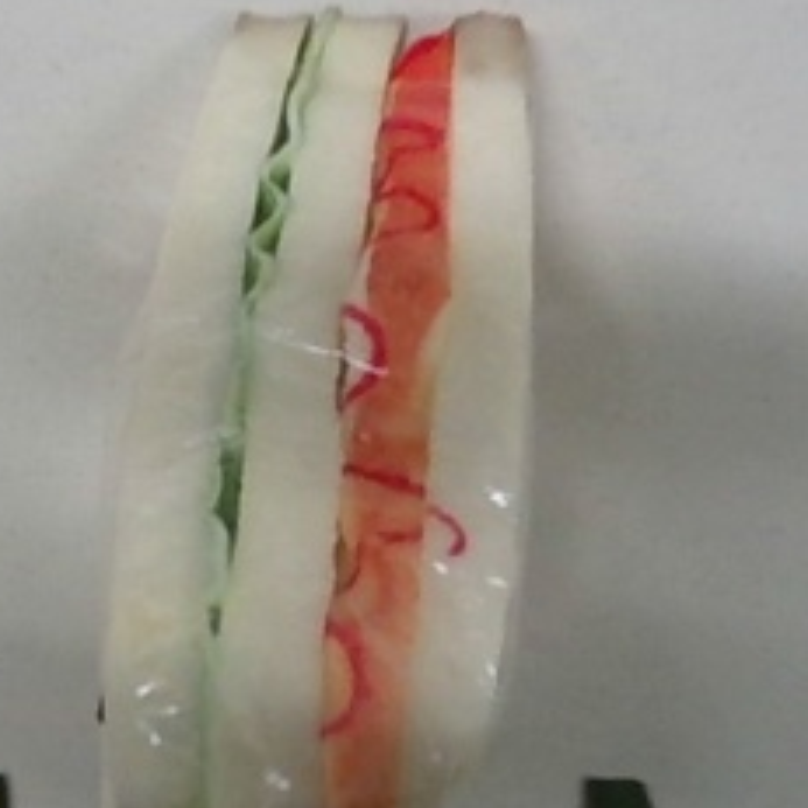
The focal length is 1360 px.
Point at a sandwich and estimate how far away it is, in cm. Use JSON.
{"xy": [327, 585], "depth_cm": 15.8}
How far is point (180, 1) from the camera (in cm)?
21.6
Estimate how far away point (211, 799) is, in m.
0.158
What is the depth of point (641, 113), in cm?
22.2
